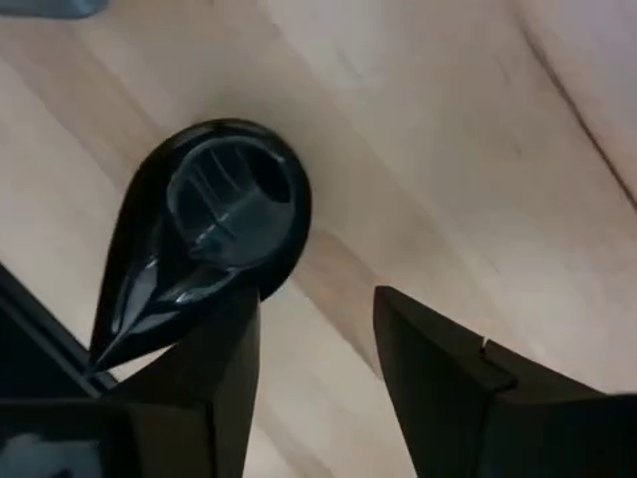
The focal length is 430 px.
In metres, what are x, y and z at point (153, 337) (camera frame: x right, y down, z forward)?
(-0.050, 0.030, 0.127)

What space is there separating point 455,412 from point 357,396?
91 millimetres

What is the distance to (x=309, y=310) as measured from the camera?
5.63 inches

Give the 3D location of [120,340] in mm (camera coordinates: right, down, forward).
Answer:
(-60, 31, 127)

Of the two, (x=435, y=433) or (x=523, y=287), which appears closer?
(x=435, y=433)

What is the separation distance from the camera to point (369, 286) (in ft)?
0.439

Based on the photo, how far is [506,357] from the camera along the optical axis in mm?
71

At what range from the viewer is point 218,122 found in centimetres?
11.4

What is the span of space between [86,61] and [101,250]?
0.066m

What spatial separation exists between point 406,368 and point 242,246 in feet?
0.193

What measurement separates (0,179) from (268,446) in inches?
5.87

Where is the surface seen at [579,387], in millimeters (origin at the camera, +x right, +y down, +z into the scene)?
(37, 21, 64)

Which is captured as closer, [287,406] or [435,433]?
[435,433]

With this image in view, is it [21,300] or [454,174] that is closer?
[454,174]

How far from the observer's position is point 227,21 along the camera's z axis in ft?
0.353

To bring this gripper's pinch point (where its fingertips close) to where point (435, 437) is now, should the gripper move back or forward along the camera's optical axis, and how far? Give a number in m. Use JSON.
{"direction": "back", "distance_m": 0.033}

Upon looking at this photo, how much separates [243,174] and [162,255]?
34 mm

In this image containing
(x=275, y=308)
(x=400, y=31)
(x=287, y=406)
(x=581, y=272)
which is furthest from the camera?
(x=287, y=406)

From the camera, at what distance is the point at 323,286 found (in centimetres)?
13.7

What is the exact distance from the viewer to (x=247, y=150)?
0.113 m

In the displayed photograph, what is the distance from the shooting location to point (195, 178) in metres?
0.116

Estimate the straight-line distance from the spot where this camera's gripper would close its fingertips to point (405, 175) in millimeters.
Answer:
41

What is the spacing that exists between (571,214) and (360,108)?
0.195 feet

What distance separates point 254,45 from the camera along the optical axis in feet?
0.358

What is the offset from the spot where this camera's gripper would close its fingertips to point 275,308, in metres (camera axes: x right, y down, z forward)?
(-0.017, 0.006, 0.037)

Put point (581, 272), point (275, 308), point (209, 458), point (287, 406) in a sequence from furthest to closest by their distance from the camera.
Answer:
point (287, 406)
point (275, 308)
point (581, 272)
point (209, 458)

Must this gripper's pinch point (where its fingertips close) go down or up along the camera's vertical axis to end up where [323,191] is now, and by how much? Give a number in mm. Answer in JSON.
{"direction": "up", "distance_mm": 31}
